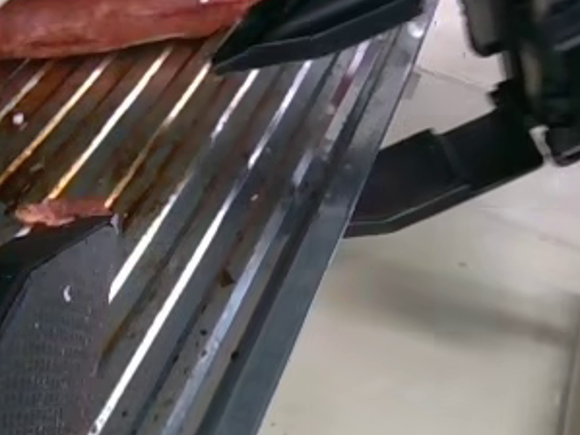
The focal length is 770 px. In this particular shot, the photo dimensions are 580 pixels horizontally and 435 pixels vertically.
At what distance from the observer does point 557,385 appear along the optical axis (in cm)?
25.4

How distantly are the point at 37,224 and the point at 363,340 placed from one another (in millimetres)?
113

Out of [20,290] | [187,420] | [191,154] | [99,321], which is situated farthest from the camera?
[191,154]

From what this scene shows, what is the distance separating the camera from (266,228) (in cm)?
20.0

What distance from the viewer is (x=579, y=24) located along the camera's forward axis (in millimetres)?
171

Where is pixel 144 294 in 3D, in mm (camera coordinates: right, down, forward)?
(-35, 18, 188)

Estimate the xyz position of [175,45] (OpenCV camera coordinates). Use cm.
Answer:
(-3.7, -5.5, 24.3)

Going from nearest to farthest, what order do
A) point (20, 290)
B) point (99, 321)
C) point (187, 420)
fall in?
point (20, 290)
point (99, 321)
point (187, 420)

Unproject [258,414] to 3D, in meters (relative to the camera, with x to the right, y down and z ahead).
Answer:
(-0.007, 0.041, 0.163)

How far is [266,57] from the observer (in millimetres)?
191

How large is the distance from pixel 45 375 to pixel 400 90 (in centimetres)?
16.7

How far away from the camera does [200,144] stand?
8.59 inches

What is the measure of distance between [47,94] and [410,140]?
0.111 metres

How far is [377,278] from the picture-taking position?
0.272 meters

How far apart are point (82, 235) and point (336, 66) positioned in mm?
156

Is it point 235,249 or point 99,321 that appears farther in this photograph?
point 235,249

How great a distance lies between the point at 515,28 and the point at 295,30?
59 millimetres

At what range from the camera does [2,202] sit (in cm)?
20.4

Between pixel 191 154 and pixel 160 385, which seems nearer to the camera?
pixel 160 385

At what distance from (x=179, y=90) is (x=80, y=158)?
0.037m

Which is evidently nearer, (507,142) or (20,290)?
(20,290)

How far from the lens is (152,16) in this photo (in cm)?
23.4

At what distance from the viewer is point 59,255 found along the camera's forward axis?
85 mm
